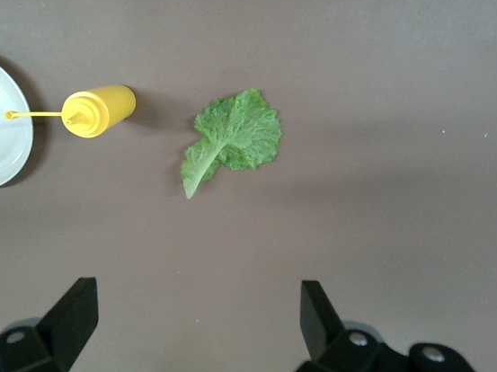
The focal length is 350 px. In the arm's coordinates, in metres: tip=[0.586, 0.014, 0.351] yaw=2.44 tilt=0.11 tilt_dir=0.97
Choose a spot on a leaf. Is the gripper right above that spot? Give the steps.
Leaf: at (235, 138)
Going straight down, the gripper lands at: (212, 151)
Gap right in the picture ≈ 0.032 m
Gap up in the picture ≈ 0.016 m
Picture right, in the arm's axes = (cos(yaw), sin(yaw)) = (cos(2.44), sin(2.44)) = (-0.764, 0.645)
Picture up, in the arm's axes = (-sin(yaw), cos(yaw)) = (-0.645, -0.764)
Move = gap right * picture right + gap up * picture up = 0.032 * (-0.764, 0.645) + 0.016 * (-0.645, -0.764) = (-0.035, 0.008) m
Target = tip + move = (0.586, 0.014) + (-0.035, 0.008) = (0.551, 0.022) m
Length of the move = sqrt((-0.035)^2 + 0.008^2) = 0.036 m
Lined up (within 0.02 m)? 0.036 >= 0.02, so no
